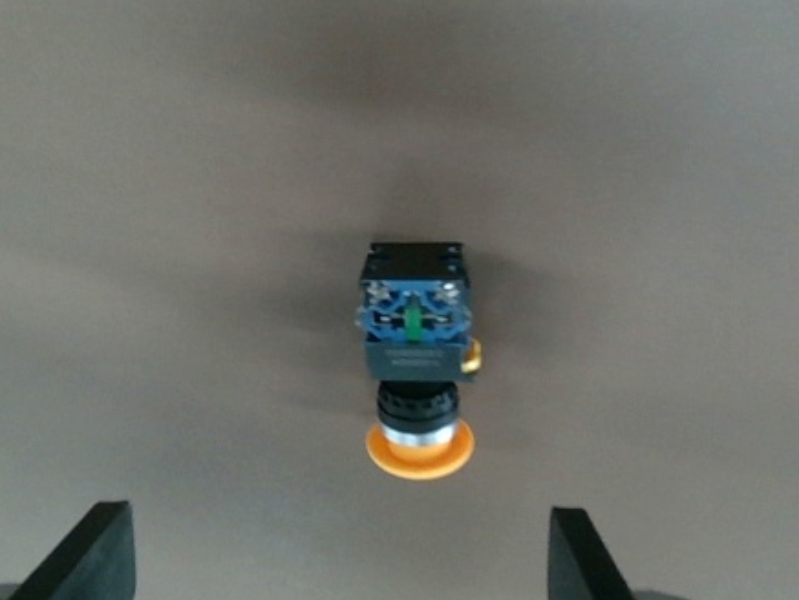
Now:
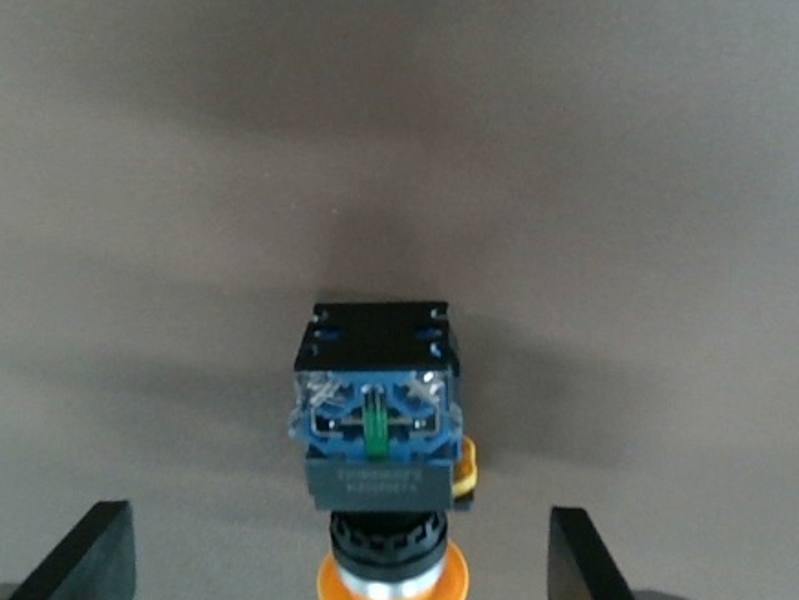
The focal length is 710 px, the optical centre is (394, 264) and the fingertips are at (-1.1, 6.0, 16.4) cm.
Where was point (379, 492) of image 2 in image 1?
[414, 366]
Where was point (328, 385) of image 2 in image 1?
[382, 289]
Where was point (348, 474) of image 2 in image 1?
[393, 353]
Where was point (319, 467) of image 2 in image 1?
[373, 347]
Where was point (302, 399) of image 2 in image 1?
[364, 299]
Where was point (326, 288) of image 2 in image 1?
[379, 229]
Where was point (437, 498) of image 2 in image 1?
[453, 372]
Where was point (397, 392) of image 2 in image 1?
[428, 295]
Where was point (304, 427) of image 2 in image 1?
[365, 319]
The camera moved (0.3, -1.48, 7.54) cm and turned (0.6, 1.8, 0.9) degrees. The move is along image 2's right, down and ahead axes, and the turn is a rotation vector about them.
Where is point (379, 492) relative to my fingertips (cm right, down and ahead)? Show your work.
In image 1: (414, 366)
Lens distortion: small
Without the rotation = (414, 366) rotated by (-0.6, -1.8, -0.9) degrees = (393, 373)
Disparity in y = 373 - 492 = -119 px
Pixels from centre = 373 - 264 = 109 px
Depth = (focal length * move down - pixels from centre * move ahead) / disparity = (710 * (-1.48) - 109 * 7.54) / (-119) = (-1050.8 - 821.86) / (-119) = -1872.66 / (-119) = 15.7 cm
Right of the camera = (x - centre x) * depth / focal length = (379 - 394) * 15.7 / 710 = -0.3 cm
Down from the camera = (y - centre y) * depth / focal length = (492 - 264) * 15.7 / 710 = 5.0 cm
From the fingertips = (right, down, depth) - fingertips = (-0.3, 5.0, 15.7) - (-1.1, 6.0, 16.4) = (0.8, -1.0, -0.7) cm
Would closing now pinch that exact spot? yes
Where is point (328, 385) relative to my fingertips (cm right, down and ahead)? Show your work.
In image 1: (382, 289)
Lens distortion: small
Without the rotation = (382, 289) rotated by (-0.6, -1.8, -0.9) degrees = (360, 297)
Disparity in y = 297 - 385 = -88 px
Pixels from centre = 297 - 264 = 33 px
Depth = (focal length * move down - pixels from centre * move ahead) / disparity = (710 * (-1.48) - 33 * 7.54) / (-88) = (-1050.8 - 248.82) / (-88) = -1299.62 / (-88) = 14.8 cm
Right of the camera = (x - centre x) * depth / focal length = (328 - 394) * 14.8 / 710 = -1.4 cm
Down from the camera = (y - centre y) * depth / focal length = (385 - 264) * 14.8 / 710 = 2.5 cm
From the fingertips = (right, down, depth) - fingertips = (-1.4, 2.5, 14.8) - (-1.1, 6.0, 16.4) = (-0.3, -3.5, -1.6) cm
Would closing now pinch that exact spot? no
